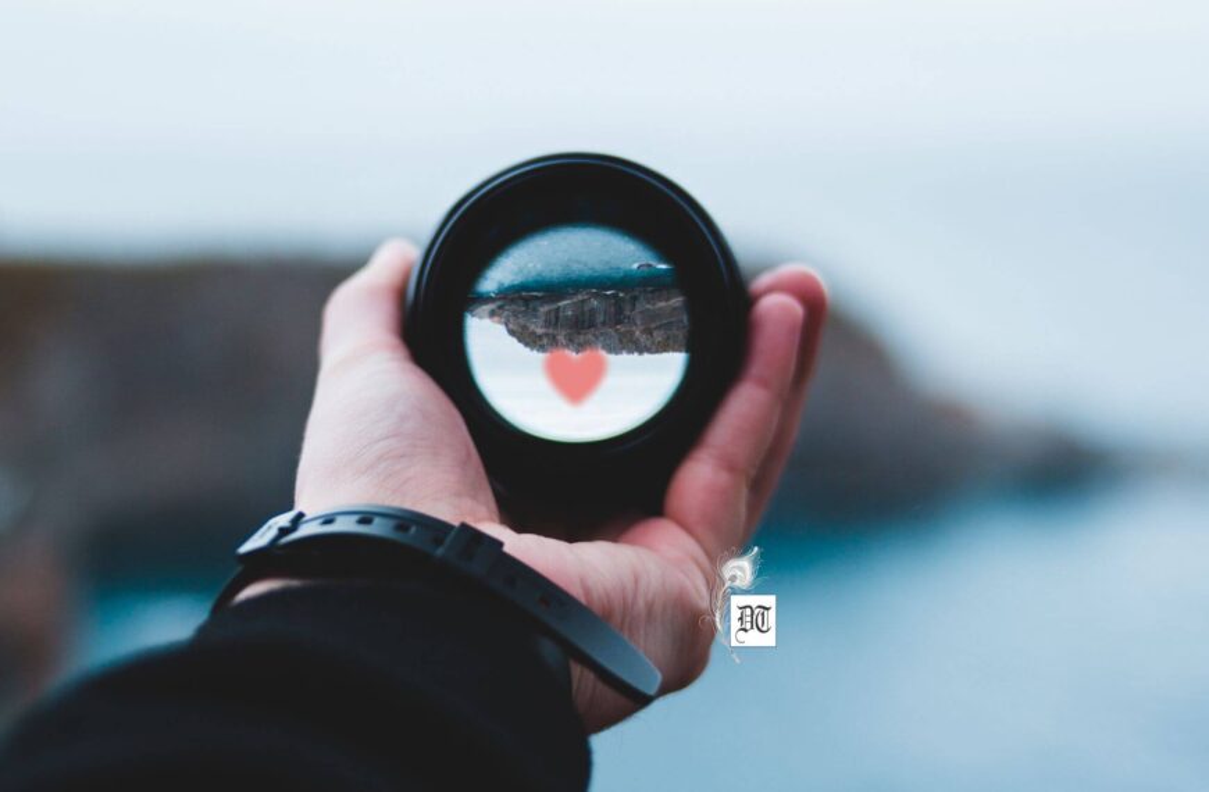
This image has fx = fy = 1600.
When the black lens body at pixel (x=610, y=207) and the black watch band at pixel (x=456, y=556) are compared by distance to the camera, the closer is the black watch band.
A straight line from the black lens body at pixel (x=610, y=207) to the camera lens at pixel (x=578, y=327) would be 0.028 metres long.
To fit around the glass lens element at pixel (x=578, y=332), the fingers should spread 0.047 metres.
